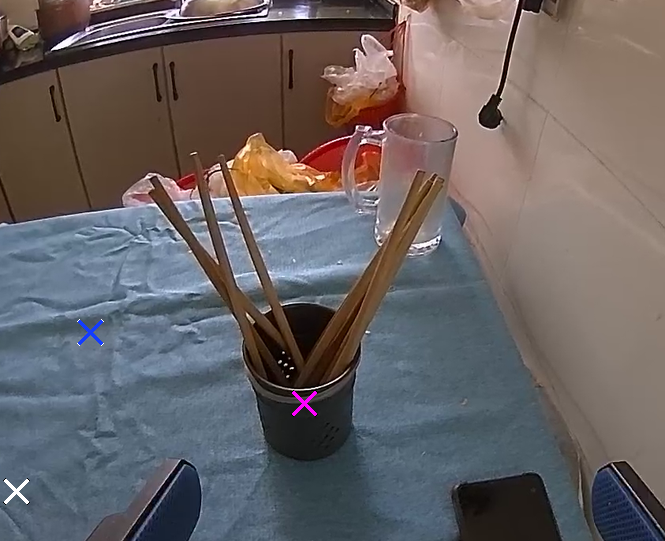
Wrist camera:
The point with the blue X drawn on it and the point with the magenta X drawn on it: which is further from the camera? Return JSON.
{"answer": "point with the blue X drawn on it"}
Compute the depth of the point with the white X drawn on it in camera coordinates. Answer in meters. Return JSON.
{"answer_m": 0.325}
